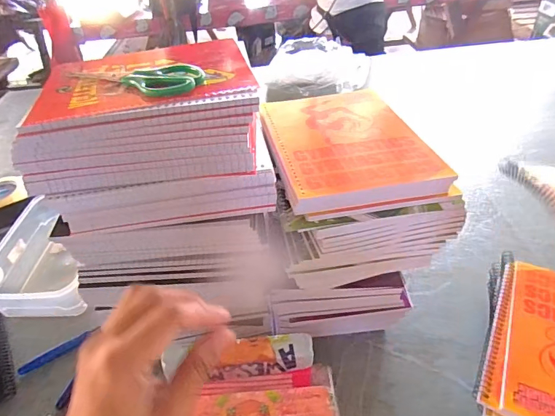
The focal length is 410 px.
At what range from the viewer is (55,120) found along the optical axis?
31.6 centimetres

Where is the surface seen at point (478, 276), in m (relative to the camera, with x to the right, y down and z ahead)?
(0.280, 0.095, 0.612)

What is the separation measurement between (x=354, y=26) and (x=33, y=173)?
1.91m

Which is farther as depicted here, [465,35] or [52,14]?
[465,35]

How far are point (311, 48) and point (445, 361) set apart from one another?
1049 millimetres

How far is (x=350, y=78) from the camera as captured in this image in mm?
1150

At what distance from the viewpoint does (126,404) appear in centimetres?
20.9

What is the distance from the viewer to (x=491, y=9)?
2.27m

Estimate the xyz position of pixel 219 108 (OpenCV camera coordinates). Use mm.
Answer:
(-48, -82, 331)

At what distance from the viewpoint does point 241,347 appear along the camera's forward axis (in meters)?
0.41

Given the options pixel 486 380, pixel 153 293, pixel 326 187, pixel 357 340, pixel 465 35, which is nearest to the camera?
pixel 153 293

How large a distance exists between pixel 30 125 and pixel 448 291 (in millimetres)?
549

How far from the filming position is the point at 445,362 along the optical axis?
0.52 metres

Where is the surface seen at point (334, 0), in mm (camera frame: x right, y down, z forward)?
(243, -902, 1761)

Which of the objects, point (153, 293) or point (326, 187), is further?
point (326, 187)

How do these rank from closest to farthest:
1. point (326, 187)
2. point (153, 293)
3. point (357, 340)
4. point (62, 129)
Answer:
point (153, 293)
point (62, 129)
point (326, 187)
point (357, 340)

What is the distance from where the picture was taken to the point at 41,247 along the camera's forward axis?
681 mm

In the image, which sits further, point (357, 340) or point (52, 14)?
point (52, 14)

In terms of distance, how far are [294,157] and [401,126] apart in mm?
129

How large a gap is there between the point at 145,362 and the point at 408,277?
19.23 inches

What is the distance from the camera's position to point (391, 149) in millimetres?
418

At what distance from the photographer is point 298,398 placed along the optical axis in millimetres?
368

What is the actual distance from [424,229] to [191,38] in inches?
80.97
